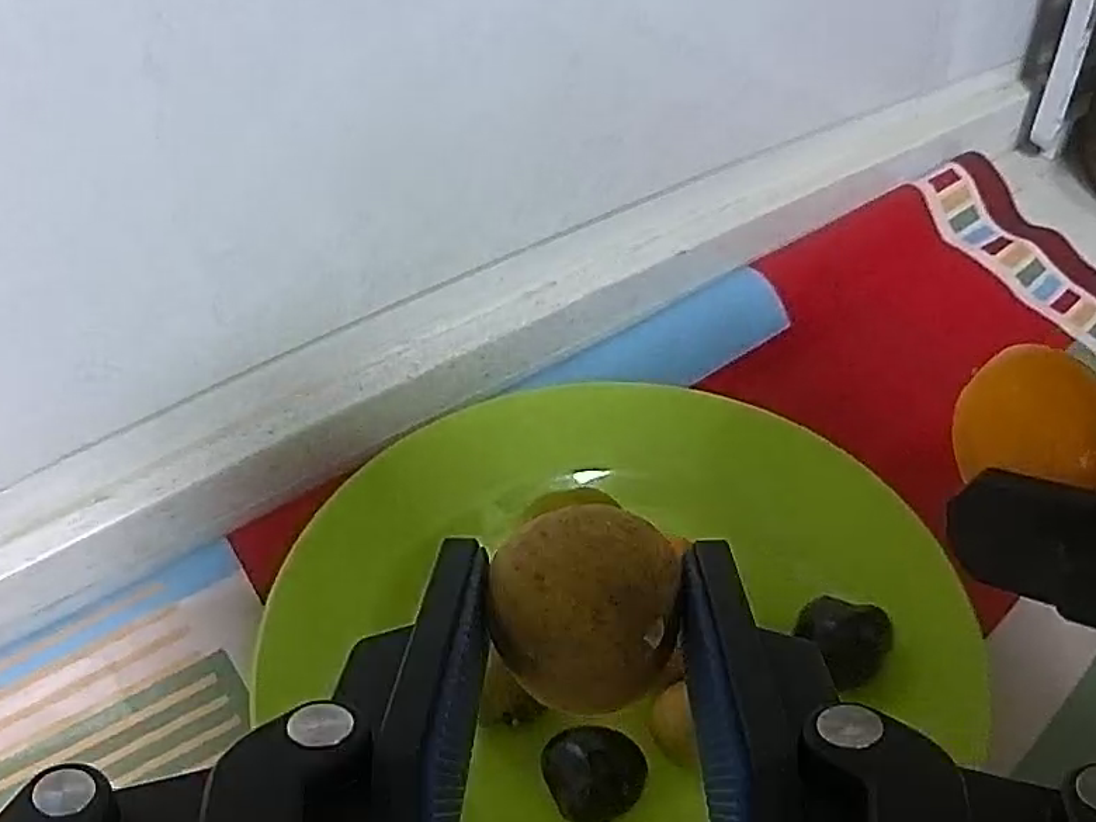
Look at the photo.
Query: need width of the brownish-green fruit seen at (581,581)
Result: 0.9 in
Query: what depth is the brownish-green fruit seen at (581,581) at
Result: 4.2 in
